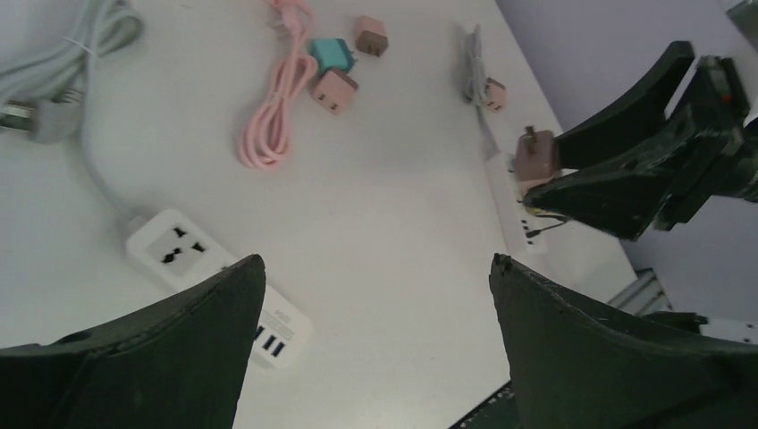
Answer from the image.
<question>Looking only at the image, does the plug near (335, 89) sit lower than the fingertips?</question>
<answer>no</answer>
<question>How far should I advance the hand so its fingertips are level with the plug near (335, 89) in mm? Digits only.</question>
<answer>323</answer>
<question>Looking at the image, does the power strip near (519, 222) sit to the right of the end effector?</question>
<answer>yes</answer>
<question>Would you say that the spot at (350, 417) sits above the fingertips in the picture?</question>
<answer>no</answer>
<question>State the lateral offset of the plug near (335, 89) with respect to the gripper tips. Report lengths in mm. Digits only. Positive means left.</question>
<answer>51</answer>
